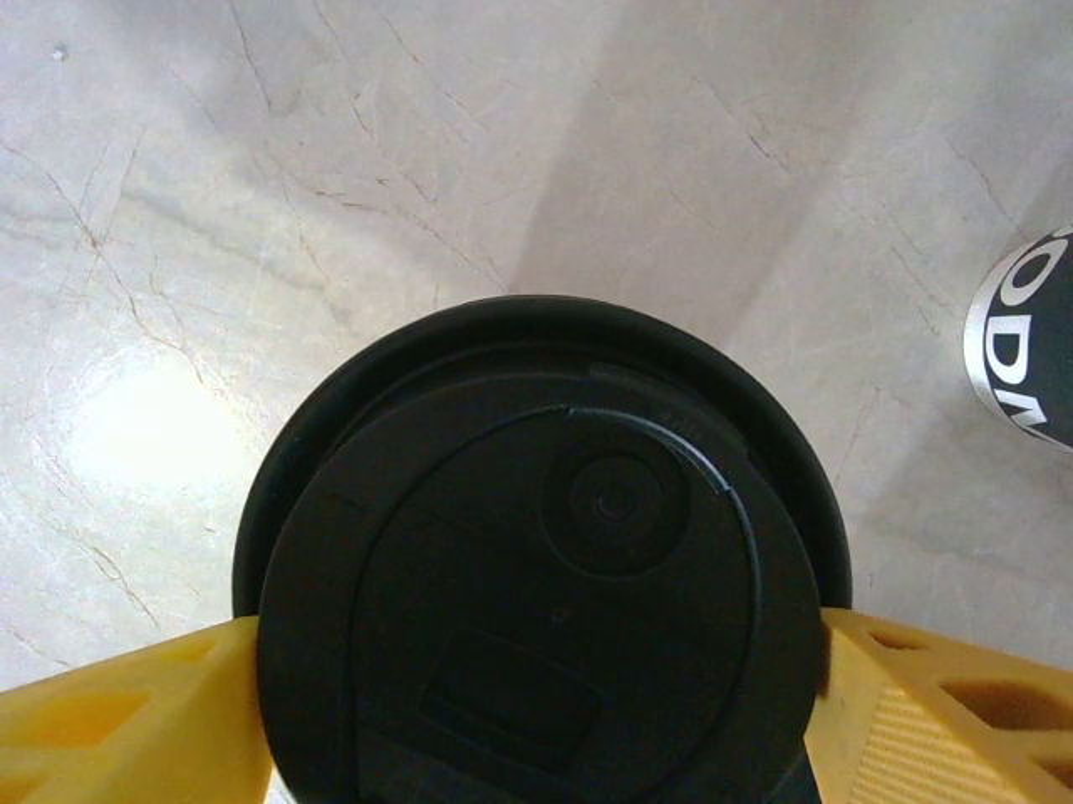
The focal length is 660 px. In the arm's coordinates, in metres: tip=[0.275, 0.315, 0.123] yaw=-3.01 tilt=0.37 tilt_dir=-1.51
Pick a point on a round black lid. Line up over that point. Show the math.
Round black lid: at (537, 553)
Spot straight below the gripper: (539, 652)
Error right in the image ≈ 0.000 m
Error up in the image ≈ 0.018 m
Image right, in the arm's axes = (cos(yaw), sin(yaw)) = (cos(-3.01), sin(-3.01)) = (-0.991, -0.131)
Image up, in the arm's axes = (-sin(yaw), cos(yaw)) = (0.131, -0.991)
Move = error right × image right + error up × image up = 0.000 × (-0.991, -0.131) + 0.018 × (0.131, -0.991) = (0.002, -0.018) m
Target = tip + move = (0.275, 0.315) + (0.002, -0.018) = (0.277, 0.297) m
Distance to move = √(0.002² + (-0.018)²) = 0.018 m
Lined up before moving (within 0.02 m)? 0.018 < 0.02, so yes
